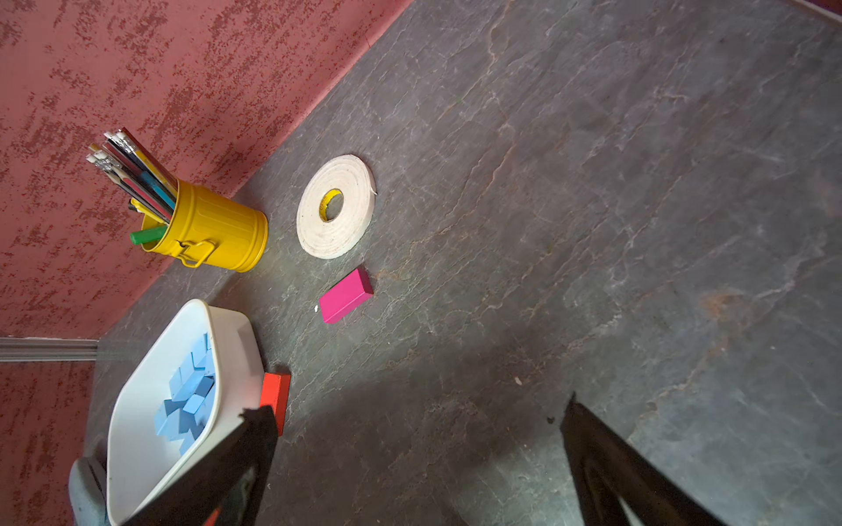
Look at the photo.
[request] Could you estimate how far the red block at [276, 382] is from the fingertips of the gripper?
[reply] The red block at [276, 382] lies roughly 0.293 m from the fingertips.
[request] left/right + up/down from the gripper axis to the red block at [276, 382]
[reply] The in-plane displacement from the gripper axis to the red block at [276, 382] amounts to 0.158 m left and 0.176 m down.
